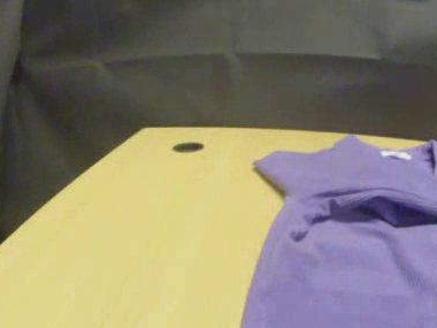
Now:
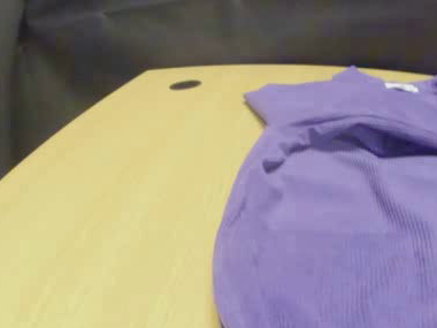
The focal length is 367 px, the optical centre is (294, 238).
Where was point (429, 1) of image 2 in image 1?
[419, 67]
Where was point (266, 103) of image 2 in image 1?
[280, 172]
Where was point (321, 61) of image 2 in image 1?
[316, 127]
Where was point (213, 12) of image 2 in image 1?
[212, 72]
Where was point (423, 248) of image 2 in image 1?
out of view
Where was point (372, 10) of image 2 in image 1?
[365, 76]
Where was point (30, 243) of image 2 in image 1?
[57, 310]
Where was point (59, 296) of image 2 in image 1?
out of view
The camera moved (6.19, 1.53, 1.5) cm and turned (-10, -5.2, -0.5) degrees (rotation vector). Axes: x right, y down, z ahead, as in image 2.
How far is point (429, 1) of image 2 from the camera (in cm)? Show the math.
Same point in image 1: (419, 67)
Lens distortion: too large to triangulate
Estimated depth ~ 59.2 cm
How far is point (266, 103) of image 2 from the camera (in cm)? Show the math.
Same point in image 1: (280, 172)
Lens distortion: too large to triangulate
Estimated depth ~ 47.3 cm
